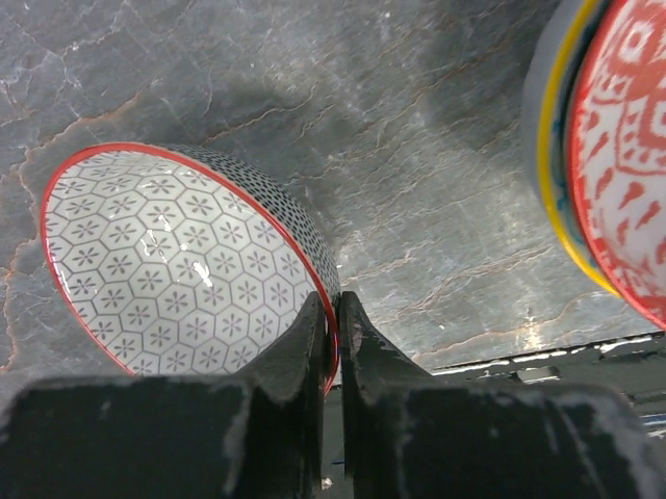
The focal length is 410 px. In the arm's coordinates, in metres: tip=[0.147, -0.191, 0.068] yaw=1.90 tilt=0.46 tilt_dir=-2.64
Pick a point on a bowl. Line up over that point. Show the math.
Bowl: at (183, 259)
Going straight down, the gripper lands at: (343, 240)
Offset right in the picture ≈ -0.065 m
Offset up in the picture ≈ 0.004 m
Picture right, in the arm's axes = (cos(yaw), sin(yaw)) = (cos(1.90), sin(1.90)) = (-0.323, 0.946)
Picture up, in the arm's axes = (-sin(yaw), cos(yaw)) = (-0.946, -0.323)
Move = offset right × picture right + offset up × picture up = -0.065 × (-0.323, 0.946) + 0.004 × (-0.946, -0.323) = (0.017, -0.063) m
Goal = tip + move = (0.147, -0.191) + (0.017, -0.063) = (0.164, -0.254) m
Distance to move = √(0.017² + (-0.063)²) = 0.065 m
Already lined up (within 0.02 m)? 0.065 ≥ 0.02, so no
